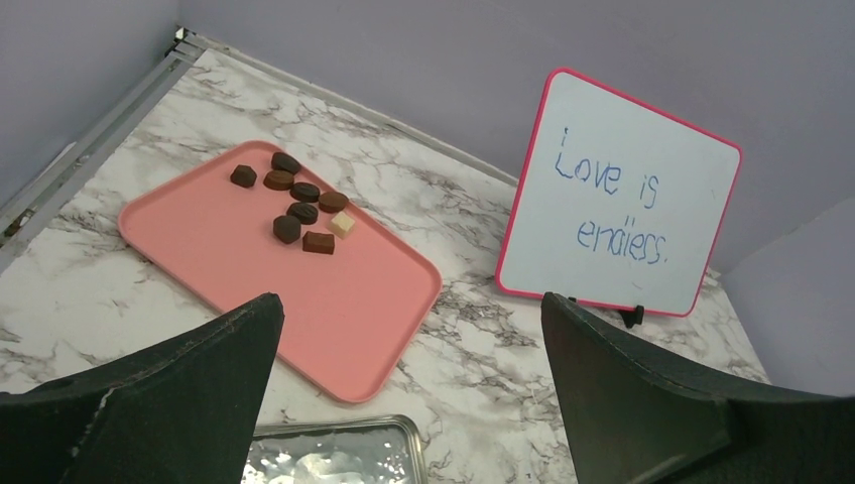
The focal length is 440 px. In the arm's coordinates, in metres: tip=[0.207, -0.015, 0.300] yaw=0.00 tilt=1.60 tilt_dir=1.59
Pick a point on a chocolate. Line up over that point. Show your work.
Chocolate: pixel (319, 242)
Where the gripper would land: below the picture
Error right in the picture ~ 0.002 m
Error up in the picture ~ 0.252 m
Picture right, in the arm's axes = (cos(yaw), sin(yaw)) = (cos(0.00), sin(0.00)) = (1.000, 0.000)
Picture up, in the arm's axes = (-sin(yaw), cos(yaw)) = (0.000, 1.000)
Move = error right * picture right + error up * picture up = 0.002 * (1.000, 0.000) + 0.252 * (0.000, 1.000) = (0.002, 0.252) m
Target = tip + move = (0.207, -0.015) + (0.002, 0.252) = (0.209, 0.237) m
Length of the move = sqrt(0.002**2 + 0.252**2) = 0.252 m
Lined up before moving (within 0.02 m)? 0.252 >= 0.02, so no
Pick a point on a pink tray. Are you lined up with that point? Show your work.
Pink tray: pixel (357, 292)
Where the gripper would land: below the picture
Error right in the picture ~ 0.058 m
Error up in the picture ~ 0.210 m
Picture right, in the arm's axes = (cos(yaw), sin(yaw)) = (cos(0.00), sin(0.00)) = (1.000, 0.000)
Picture up, in the arm's axes = (-sin(yaw), cos(yaw)) = (0.000, 1.000)
Move = error right * picture right + error up * picture up = 0.058 * (1.000, 0.000) + 0.210 * (0.000, 1.000) = (0.058, 0.210) m
Target = tip + move = (0.207, -0.015) + (0.058, 0.210) = (0.265, 0.195) m
Length of the move = sqrt(0.058**2 + 0.210**2) = 0.218 m
Lined up (within 0.02 m)? 0.218 >= 0.02, so no
